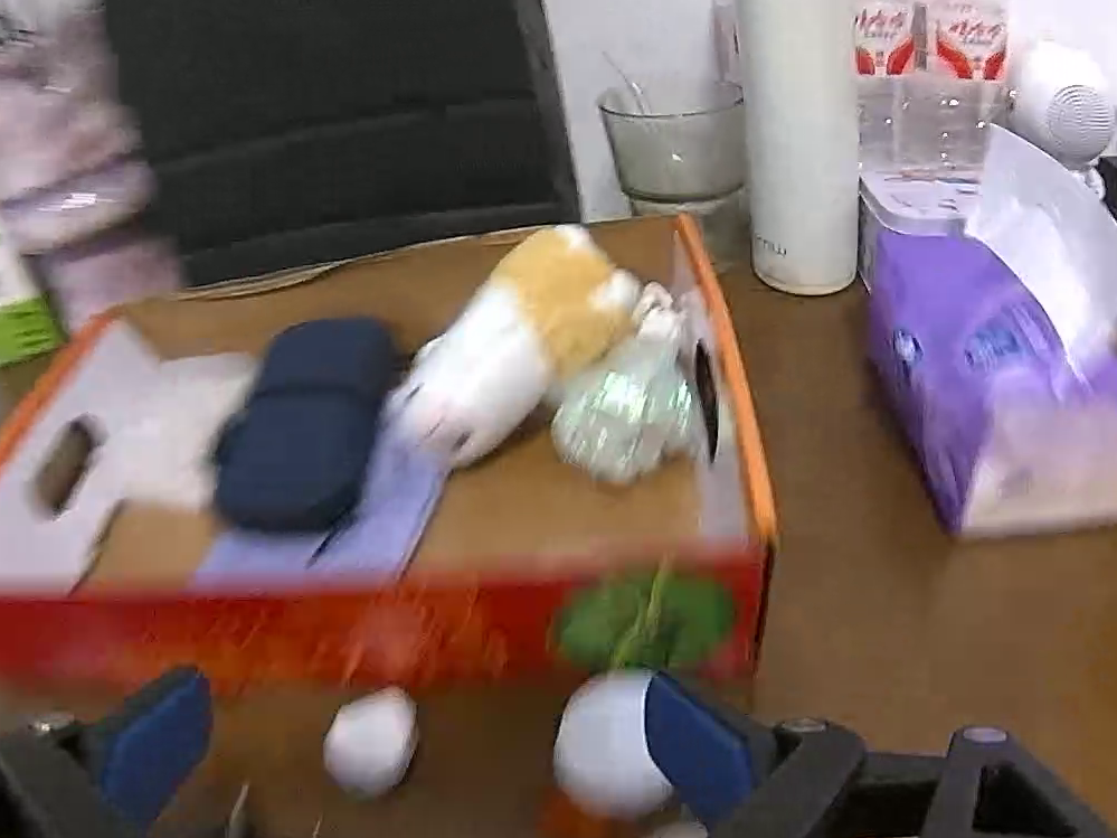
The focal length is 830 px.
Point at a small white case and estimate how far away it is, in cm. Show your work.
Position in the image: (369, 741)
Opposite edges: (332, 720), (411, 760)
Size in the image = √((411 - 332)² + (760 - 720)²) = 89 px
Physical size ≈ 2.8 cm
Distance = focal length · physical size / size in the image = 830 · 2.8 / 89 = 26.1 cm
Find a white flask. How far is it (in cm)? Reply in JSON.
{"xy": [791, 90], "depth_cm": 35.8}
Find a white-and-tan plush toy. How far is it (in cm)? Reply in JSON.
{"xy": [509, 347], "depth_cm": 32.8}
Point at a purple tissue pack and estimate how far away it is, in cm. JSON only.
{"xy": [999, 369], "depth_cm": 24.2}
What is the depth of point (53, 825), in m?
0.067
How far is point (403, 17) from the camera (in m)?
0.393
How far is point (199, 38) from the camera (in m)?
0.420
